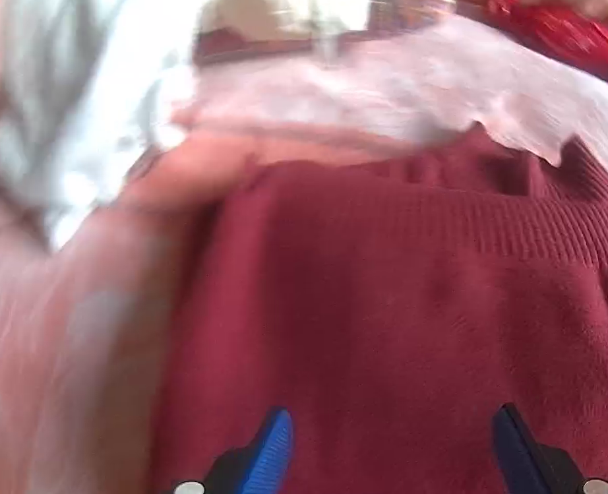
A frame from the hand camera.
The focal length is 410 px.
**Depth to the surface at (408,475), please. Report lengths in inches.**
6.3

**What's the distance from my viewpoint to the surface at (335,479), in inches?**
6.5

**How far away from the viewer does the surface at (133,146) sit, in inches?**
12.1

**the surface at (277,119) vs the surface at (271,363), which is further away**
surface at (277,119)

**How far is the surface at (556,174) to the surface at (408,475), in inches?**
10.2

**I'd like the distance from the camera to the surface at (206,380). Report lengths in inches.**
7.2

